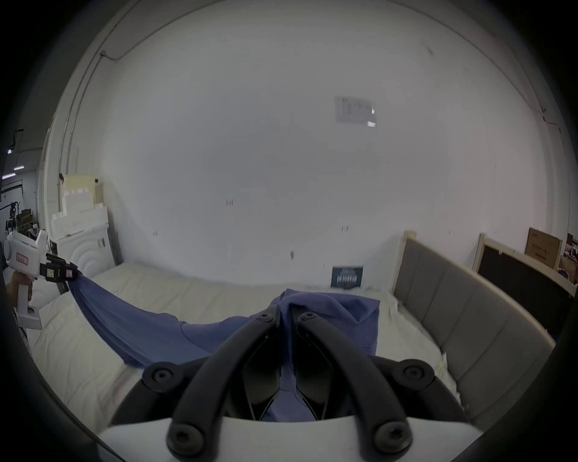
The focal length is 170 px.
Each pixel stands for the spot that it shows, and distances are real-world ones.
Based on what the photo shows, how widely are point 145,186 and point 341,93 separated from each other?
1378 mm

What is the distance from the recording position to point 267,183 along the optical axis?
0.829m

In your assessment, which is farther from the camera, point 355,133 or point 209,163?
point 209,163

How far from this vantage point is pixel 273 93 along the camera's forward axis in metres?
0.712

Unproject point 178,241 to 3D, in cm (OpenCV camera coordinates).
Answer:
(-72.5, 6.6, 96.3)

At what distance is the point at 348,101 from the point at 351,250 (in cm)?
79.0

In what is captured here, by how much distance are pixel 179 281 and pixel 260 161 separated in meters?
0.851

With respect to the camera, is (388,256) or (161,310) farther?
(388,256)

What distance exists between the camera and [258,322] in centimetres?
8.1

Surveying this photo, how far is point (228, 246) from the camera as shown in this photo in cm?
92.7

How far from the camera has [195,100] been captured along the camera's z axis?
74.8 centimetres

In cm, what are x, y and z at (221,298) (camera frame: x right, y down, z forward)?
(-33.8, 33.2, 76.8)

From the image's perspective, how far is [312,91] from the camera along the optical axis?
2.264 feet

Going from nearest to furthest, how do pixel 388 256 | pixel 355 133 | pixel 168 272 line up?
pixel 355 133 < pixel 388 256 < pixel 168 272

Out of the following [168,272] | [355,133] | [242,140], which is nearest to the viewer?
[355,133]

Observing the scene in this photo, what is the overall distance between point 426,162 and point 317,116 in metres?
0.648

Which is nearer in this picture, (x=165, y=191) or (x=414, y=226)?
(x=414, y=226)

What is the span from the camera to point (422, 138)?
670mm

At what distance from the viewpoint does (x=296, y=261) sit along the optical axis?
0.905m

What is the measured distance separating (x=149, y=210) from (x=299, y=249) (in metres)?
1.073

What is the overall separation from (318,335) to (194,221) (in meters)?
1.033

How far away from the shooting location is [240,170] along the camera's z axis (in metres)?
0.827

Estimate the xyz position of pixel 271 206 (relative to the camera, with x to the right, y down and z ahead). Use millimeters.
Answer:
(-88, -125, 853)
